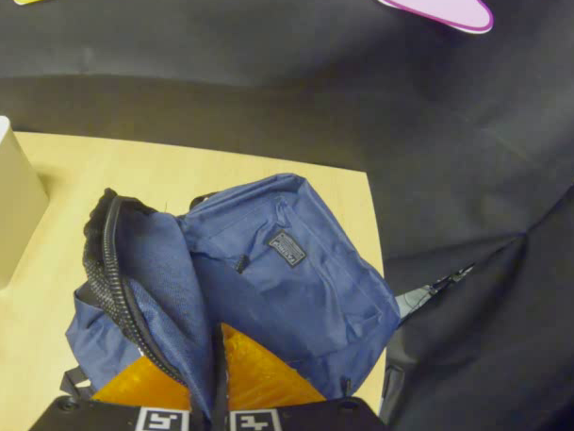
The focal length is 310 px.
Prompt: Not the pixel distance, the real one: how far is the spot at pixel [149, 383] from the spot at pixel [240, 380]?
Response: 0.031 m.

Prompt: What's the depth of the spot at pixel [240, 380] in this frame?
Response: 0.092 m.

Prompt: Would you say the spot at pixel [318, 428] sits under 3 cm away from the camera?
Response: Nope.

